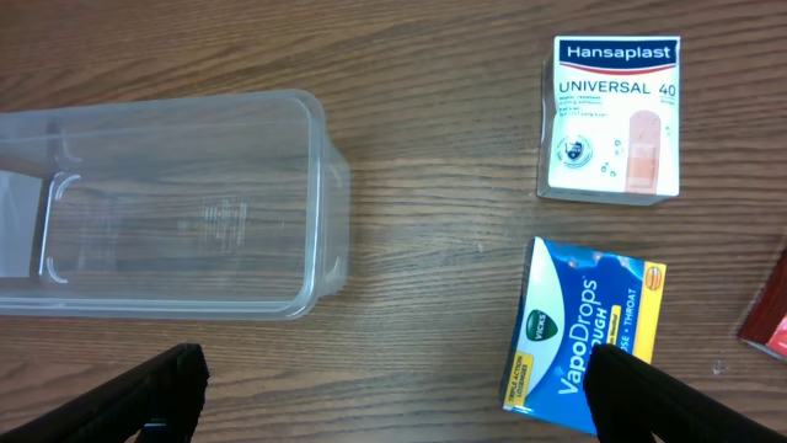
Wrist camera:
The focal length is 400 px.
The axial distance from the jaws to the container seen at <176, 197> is 255 mm.
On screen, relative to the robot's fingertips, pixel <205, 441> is lower.
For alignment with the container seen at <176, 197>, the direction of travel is left.
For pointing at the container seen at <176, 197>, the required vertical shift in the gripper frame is down.
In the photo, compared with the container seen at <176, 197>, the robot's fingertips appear lower.
